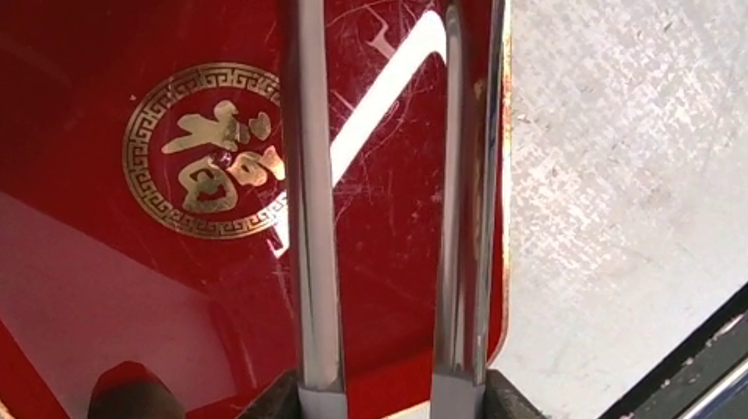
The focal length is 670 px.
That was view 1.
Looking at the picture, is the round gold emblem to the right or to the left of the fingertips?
left
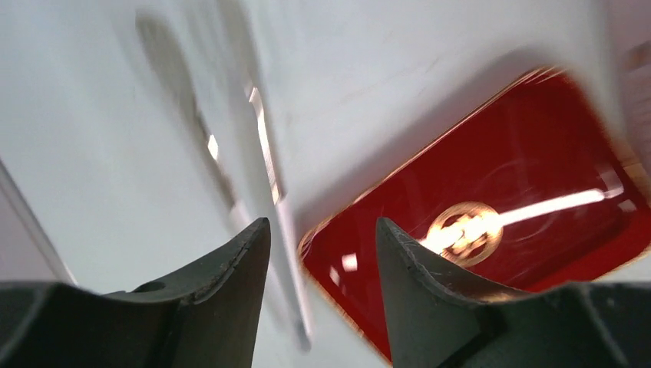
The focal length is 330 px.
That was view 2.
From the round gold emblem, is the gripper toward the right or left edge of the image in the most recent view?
left
